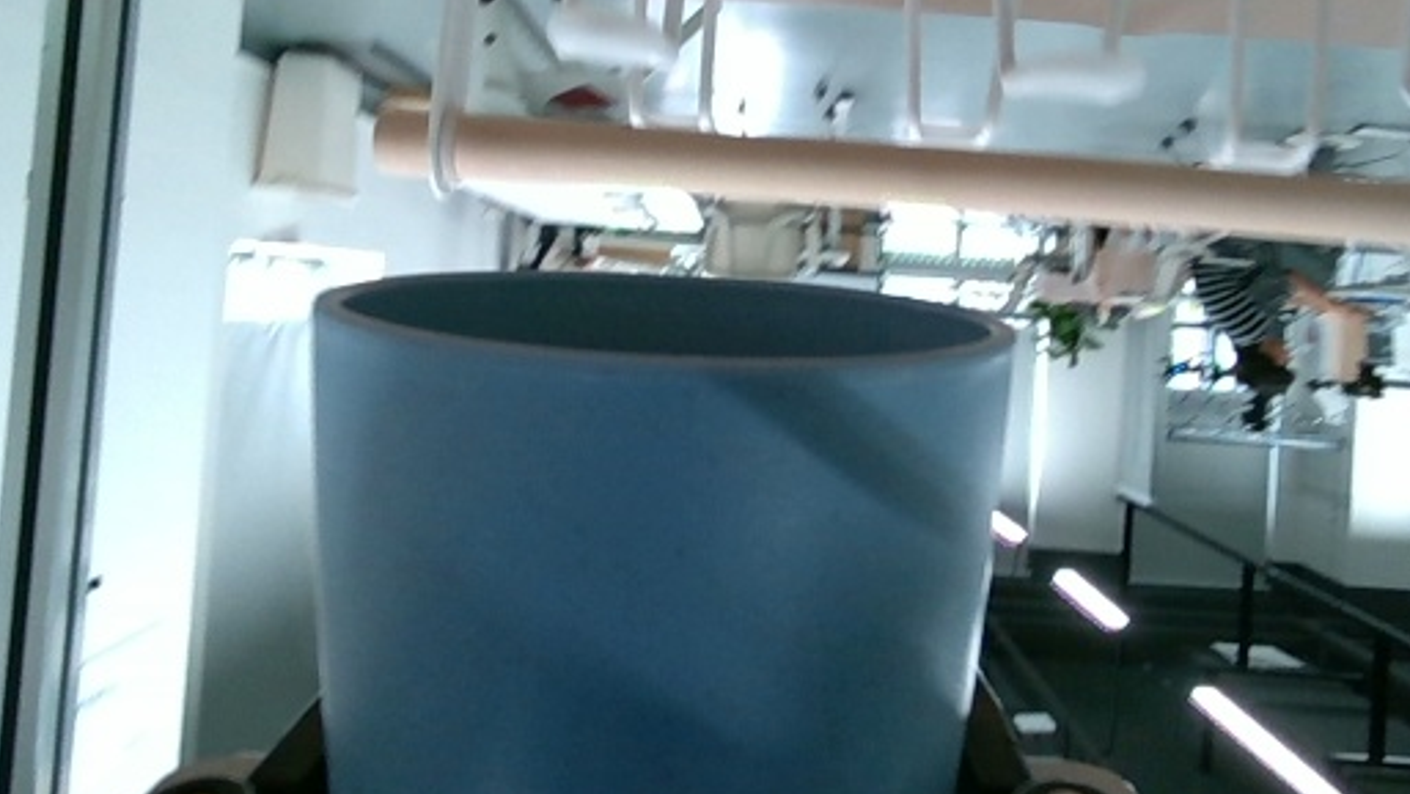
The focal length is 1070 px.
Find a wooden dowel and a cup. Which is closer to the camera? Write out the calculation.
Wooden dowel: pixel (971, 182), depth ≈ 21.5 cm
Cup: pixel (652, 589), depth ≈ 9.4 cm
Comparison: 9.4 < 21.5
Answer: cup
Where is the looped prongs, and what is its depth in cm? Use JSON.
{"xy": [630, 34], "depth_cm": 27.4}
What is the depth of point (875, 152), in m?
0.22
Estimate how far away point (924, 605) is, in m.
0.10
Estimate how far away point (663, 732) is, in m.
0.10
